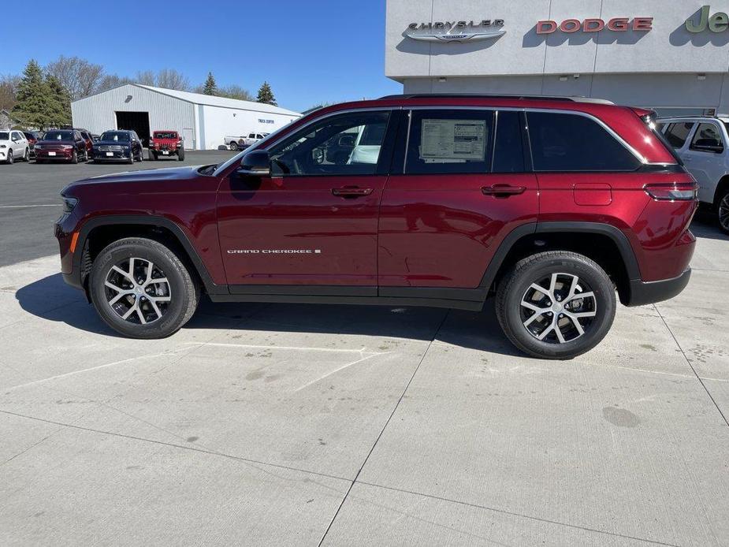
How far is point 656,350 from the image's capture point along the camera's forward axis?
14.4ft

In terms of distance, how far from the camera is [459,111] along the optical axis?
13.3 ft

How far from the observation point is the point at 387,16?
19609 mm

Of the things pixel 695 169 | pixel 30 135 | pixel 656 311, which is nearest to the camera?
pixel 656 311

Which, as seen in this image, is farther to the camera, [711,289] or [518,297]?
[711,289]

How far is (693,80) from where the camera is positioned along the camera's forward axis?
58.6 ft

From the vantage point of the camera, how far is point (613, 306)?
13.1 feet

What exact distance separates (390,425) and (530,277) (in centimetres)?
155

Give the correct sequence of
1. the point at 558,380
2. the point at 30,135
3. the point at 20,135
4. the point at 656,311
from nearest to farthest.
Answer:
the point at 558,380
the point at 656,311
the point at 20,135
the point at 30,135

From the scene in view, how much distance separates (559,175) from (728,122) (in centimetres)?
776

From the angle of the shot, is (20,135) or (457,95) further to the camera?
(20,135)

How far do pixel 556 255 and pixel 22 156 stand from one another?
31417mm

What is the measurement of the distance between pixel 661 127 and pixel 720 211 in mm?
3016

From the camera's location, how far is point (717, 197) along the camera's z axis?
30.8 ft

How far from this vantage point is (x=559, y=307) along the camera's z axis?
4070 mm

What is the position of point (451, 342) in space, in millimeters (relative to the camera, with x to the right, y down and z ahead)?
(706, 557, 4500)

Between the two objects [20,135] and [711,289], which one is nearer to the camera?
[711,289]

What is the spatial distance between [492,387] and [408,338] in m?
1.03

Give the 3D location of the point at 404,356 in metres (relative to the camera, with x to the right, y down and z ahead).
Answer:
(0.30, 0.63, 4.20)

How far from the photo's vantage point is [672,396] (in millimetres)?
3592

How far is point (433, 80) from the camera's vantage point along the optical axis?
2016 cm

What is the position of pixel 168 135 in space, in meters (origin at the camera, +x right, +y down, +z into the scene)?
(-11.89, -8.38, 33.78)

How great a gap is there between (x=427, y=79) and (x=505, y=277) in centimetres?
1766
